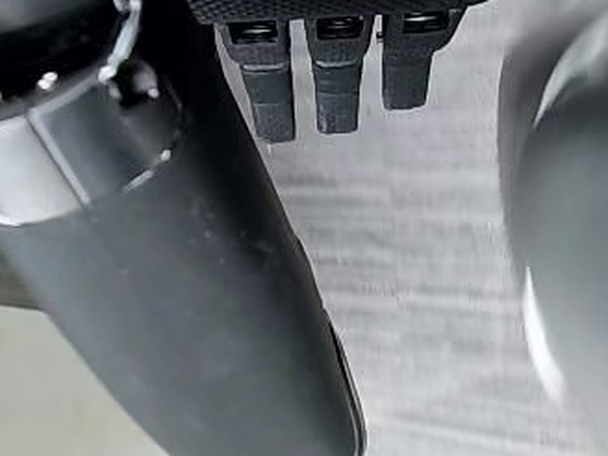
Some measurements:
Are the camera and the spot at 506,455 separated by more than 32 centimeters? Yes.
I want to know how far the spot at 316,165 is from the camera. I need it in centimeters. 70.8 centimeters, roughly.
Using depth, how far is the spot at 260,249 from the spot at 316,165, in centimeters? Looks like 64.2 centimeters.
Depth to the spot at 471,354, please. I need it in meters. Maybe 0.714 meters.
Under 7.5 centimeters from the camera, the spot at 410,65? No.
